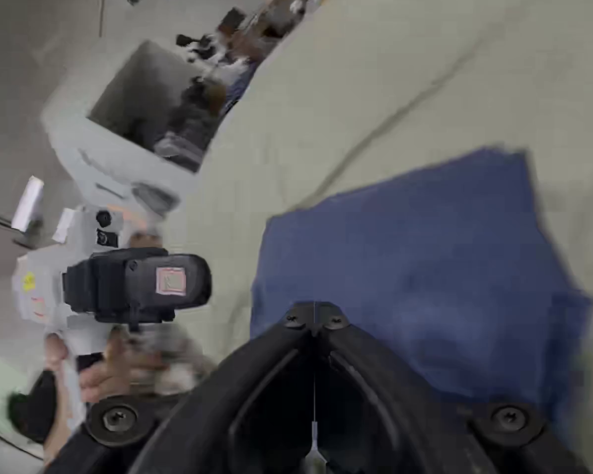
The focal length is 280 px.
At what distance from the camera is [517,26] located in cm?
12.4

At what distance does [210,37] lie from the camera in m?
3.16

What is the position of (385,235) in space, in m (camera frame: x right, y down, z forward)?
(0.060, 0.000, 0.187)

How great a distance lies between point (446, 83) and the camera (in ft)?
0.59

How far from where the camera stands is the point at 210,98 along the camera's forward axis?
4.43 meters

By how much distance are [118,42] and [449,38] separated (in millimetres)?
5604

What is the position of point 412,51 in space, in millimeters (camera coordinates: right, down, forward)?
(120, -185, 228)

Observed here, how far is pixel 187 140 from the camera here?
14.279 feet

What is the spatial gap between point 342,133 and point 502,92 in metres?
0.18

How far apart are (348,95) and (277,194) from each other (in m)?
0.16

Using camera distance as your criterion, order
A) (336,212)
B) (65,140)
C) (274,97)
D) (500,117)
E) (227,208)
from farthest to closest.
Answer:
1. (65,140)
2. (274,97)
3. (227,208)
4. (336,212)
5. (500,117)

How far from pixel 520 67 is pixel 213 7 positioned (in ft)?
21.22

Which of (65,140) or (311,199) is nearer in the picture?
(311,199)

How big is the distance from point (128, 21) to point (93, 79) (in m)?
1.41

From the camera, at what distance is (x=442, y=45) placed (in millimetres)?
192

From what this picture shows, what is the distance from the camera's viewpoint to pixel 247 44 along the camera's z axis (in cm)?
390.4

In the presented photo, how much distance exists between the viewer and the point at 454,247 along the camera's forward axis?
0.14m

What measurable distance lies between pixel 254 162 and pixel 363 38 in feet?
0.99

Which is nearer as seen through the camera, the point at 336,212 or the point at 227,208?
the point at 336,212

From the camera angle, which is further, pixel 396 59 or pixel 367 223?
pixel 396 59

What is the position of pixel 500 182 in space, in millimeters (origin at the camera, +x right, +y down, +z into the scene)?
(110, -25, 125)

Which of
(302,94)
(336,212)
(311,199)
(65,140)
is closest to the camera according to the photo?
(336,212)

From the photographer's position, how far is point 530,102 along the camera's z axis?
115 mm
